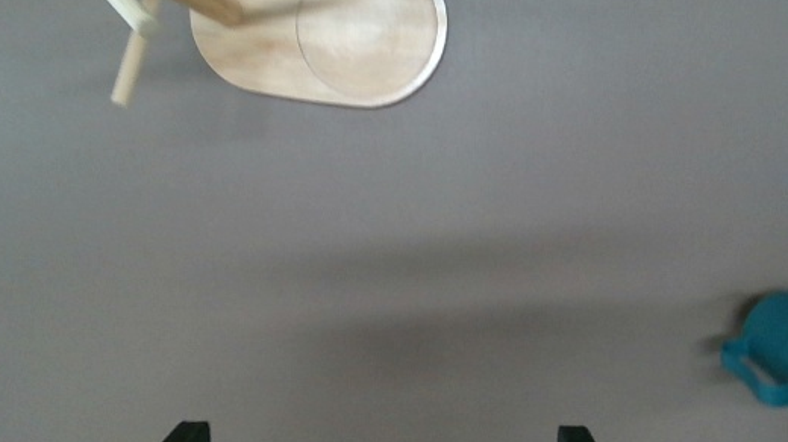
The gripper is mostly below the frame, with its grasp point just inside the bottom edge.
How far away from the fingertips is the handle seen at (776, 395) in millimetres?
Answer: 390
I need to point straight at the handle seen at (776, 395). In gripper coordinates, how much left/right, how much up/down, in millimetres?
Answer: right: 272; down: 97
